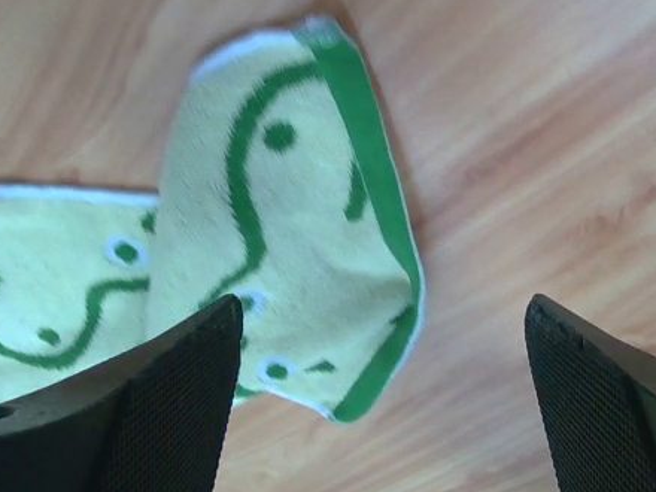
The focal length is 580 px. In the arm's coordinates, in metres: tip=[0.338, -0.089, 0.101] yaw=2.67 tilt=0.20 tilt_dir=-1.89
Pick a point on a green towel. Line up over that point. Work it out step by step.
Green towel: at (278, 210)
Where the gripper would land: (392, 152)
Gap right in the image ≈ -0.045 m
Gap up in the image ≈ -0.027 m
Image right, in the arm's axes = (cos(yaw), sin(yaw)) = (cos(2.67), sin(2.67)) = (-0.891, 0.454)
Image up, in the arm's axes = (-sin(yaw), cos(yaw)) = (-0.454, -0.891)
Move = gap right × image right + gap up × image up = -0.045 × (-0.891, 0.454) + (-0.027) × (-0.454, -0.891) = (0.052, 0.004) m
New position = tip + move = (0.338, -0.089) + (0.052, 0.004) = (0.390, -0.085) m
Length of the move = √(0.052² + 0.004²) = 0.052 m
Lined up already (within 0.02 m)? 0.052 ≥ 0.02, so no
